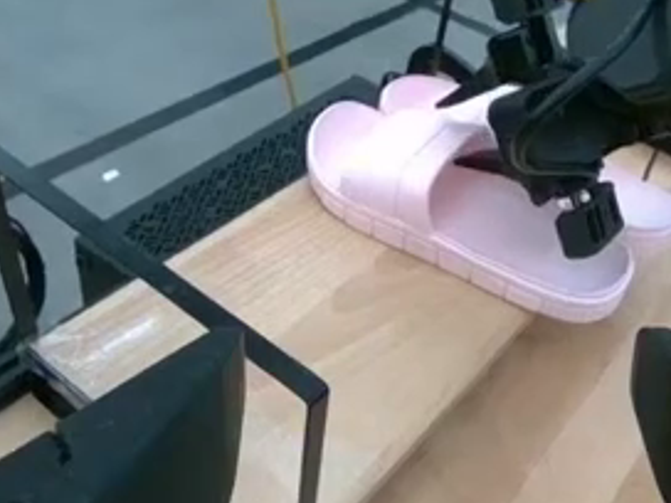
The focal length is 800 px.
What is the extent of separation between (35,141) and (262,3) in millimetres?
1045

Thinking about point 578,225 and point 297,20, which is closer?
point 578,225

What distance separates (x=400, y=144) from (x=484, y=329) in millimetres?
138

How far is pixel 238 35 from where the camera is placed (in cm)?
257.6

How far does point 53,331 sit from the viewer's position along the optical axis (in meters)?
0.46

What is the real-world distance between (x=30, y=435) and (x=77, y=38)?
87.41 inches

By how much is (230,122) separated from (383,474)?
1887 millimetres

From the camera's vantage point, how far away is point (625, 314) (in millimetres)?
583

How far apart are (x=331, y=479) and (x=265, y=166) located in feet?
1.61

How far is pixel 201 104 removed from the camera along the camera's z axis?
224.8cm

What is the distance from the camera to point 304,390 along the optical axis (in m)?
0.28

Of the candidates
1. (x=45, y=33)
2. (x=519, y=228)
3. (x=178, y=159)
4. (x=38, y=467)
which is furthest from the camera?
(x=45, y=33)

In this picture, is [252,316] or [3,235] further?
[252,316]

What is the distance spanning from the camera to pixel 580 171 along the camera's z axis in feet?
1.44

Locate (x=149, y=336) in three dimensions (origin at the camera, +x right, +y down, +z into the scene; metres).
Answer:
(-0.105, 0.048, 0.462)

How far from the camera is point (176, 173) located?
6.628 feet

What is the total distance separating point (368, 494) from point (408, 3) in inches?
107.05

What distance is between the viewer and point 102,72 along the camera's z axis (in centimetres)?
232.9

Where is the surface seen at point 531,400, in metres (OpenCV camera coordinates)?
(0.128, 0.096, 0.513)

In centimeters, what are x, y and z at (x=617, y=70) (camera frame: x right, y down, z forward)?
(13.2, -8.4, 36.2)

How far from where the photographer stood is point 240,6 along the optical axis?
272.5 cm

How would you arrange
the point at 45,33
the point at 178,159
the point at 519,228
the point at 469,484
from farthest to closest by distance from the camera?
the point at 45,33 > the point at 178,159 > the point at 519,228 > the point at 469,484

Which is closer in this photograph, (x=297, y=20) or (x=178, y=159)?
(x=178, y=159)
